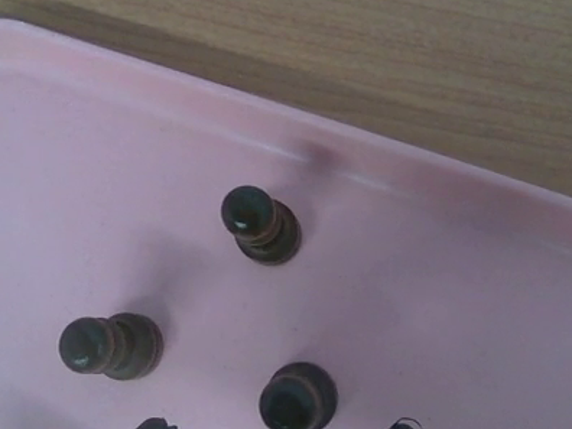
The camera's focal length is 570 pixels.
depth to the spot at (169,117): 14.8 cm
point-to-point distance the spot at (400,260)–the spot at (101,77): 9.1 cm
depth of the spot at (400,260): 13.1 cm
